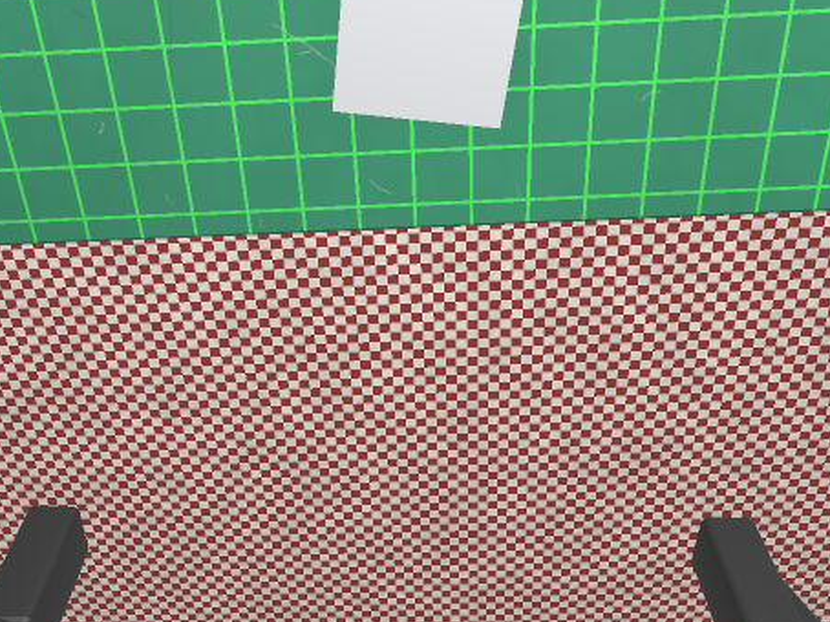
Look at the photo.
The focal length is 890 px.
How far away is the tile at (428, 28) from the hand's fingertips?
0.249 m

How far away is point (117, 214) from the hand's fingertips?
0.288 m

